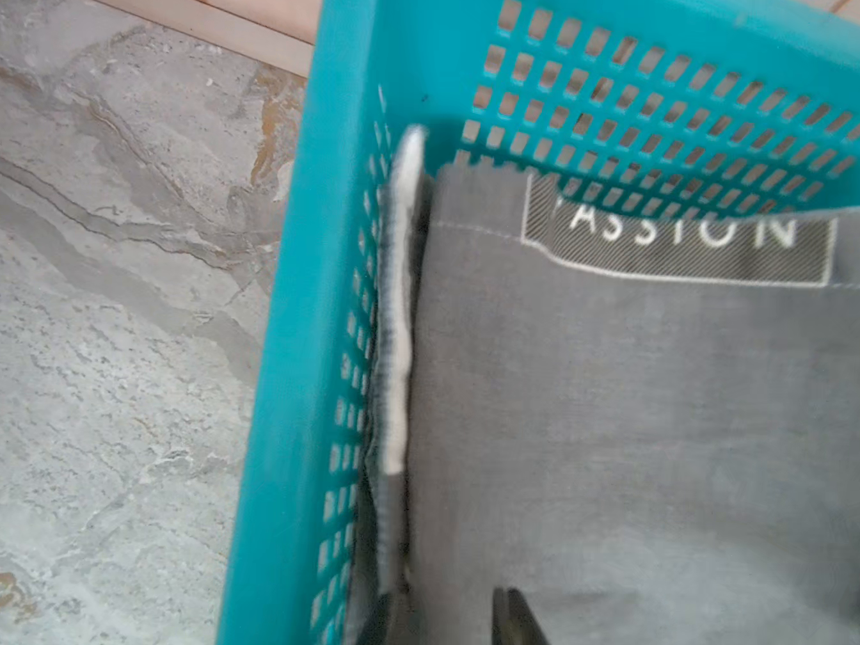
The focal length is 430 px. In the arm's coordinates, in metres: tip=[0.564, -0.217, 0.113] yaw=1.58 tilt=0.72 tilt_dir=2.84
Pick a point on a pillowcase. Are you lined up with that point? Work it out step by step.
Pillowcase: at (710, 401)
Going straight down, the gripper lands at: (395, 530)
Error right in the picture ≈ 0.085 m
Error up in the picture ≈ 0.044 m
Picture right, in the arm's axes = (cos(yaw), sin(yaw)) = (cos(1.58), sin(1.58)) = (-0.009, 1.000)
Picture up, in the arm's axes = (-sin(yaw), cos(yaw)) = (-1.000, -0.009)
Move = error right × picture right + error up × picture up = 0.085 × (-0.009, 1.000) + 0.044 × (-1.000, -0.009) = (-0.045, 0.085) m
Target = tip + move = (0.564, -0.217) + (-0.045, 0.085) = (0.519, -0.132) m
Length of the move = √((-0.045)² + 0.085²) = 0.096 m
Lined up (within 0.02 m)? 0.096 ≥ 0.02, so no
